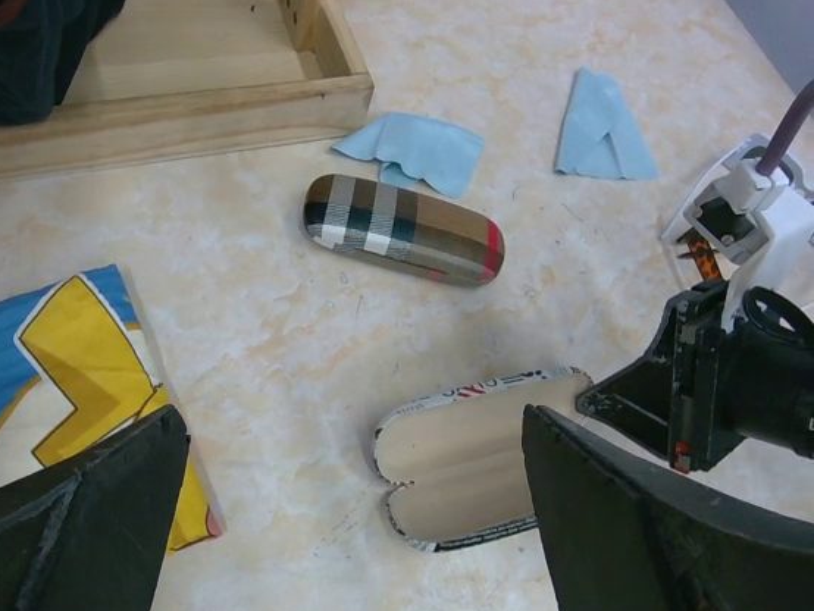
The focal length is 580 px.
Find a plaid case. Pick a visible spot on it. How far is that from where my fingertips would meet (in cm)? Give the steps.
Where the fingertips would meet: pixel (355, 421), depth ≈ 14.9 cm
Plaid case: pixel (420, 235), depth ≈ 42.1 cm
Forward = object depth - fingertip depth = 42.1 - 14.9 = 27.2 cm
Right of the fingertips ≈ 5.0 cm
Down from the fingertips ≈ -10.1 cm
Distance = sqrt(forward^2 + right^2 + down^2) = sqrt(27.2^2 + 5.0^2 + (-10.1)^2) = 29.4 cm
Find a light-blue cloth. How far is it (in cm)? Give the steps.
Location: (426, 149)
Opposite edges: (345, 138), (474, 164)
Span in the image = sqrt((474 - 345)^2 + (164 - 138)^2) = 132 px
Real span ≈ 11.7 cm
Distance = focal length * real span / span in the image = 580 * 11.7 / 132 = 51.4 cm
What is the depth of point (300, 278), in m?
0.432
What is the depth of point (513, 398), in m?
0.392
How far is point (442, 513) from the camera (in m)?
0.378
